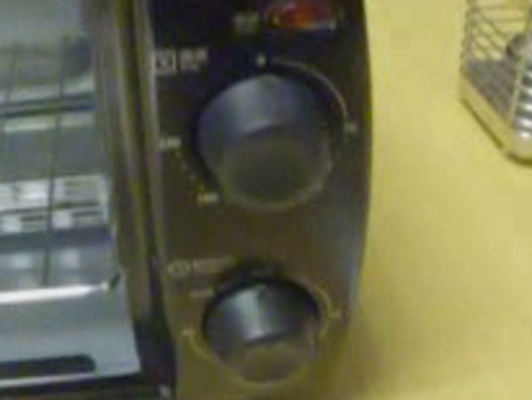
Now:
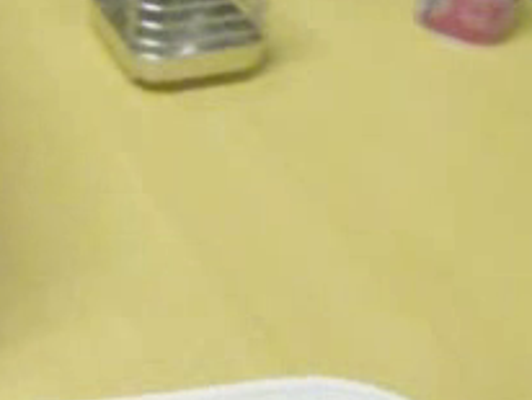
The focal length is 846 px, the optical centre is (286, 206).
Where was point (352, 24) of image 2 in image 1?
out of view
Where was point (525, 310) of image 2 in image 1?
out of view
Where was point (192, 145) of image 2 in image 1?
out of view
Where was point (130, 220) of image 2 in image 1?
out of view
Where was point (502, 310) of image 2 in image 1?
out of view
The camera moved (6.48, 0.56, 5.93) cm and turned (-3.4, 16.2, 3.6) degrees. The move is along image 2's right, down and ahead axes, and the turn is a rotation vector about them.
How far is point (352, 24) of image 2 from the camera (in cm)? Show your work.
In image 1: out of view, so can't triangulate
Depth ≈ 47.4 cm
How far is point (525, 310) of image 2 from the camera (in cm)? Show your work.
In image 1: out of view, so can't triangulate
Depth ≈ 30.8 cm
